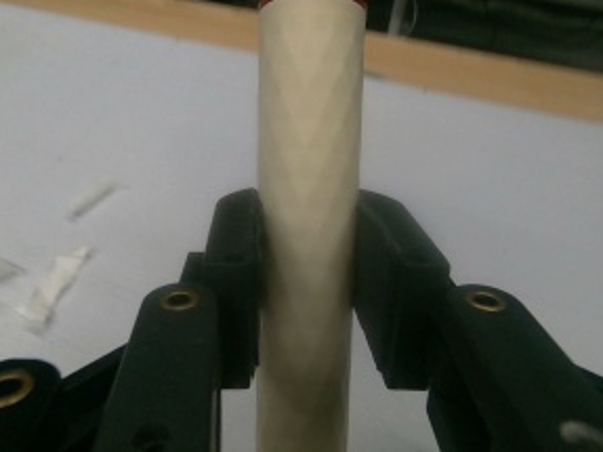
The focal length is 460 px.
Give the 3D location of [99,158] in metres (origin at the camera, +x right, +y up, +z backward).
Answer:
(-0.125, 0.042, -0.272)

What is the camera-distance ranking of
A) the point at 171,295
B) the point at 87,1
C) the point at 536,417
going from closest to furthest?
the point at 536,417 → the point at 171,295 → the point at 87,1

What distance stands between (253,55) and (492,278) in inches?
9.30

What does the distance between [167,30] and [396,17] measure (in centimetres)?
124.5

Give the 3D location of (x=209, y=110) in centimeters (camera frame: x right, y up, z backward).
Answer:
(-6.3, 7.9, -30.5)

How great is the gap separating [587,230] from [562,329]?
67mm

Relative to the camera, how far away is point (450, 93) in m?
0.348

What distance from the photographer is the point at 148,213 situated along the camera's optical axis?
248 mm

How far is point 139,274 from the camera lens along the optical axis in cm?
22.3

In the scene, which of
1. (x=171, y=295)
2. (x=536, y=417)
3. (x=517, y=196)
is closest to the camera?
(x=536, y=417)

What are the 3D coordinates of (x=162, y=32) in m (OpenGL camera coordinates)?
(-0.123, 0.172, -0.392)

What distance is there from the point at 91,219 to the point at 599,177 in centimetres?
29.4

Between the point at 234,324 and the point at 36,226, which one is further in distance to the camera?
the point at 36,226

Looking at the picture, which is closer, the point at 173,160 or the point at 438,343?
the point at 438,343

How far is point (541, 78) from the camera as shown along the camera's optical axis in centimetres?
37.0

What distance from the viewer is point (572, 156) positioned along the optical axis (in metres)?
0.290

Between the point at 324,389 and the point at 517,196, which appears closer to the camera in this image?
the point at 324,389

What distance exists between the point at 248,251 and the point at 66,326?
0.539 feet

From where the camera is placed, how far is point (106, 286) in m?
0.218

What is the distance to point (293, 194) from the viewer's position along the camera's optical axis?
3.63 inches

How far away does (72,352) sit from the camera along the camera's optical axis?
7.73 inches

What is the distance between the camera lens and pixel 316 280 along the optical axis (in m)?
0.094

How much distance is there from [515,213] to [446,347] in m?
0.208
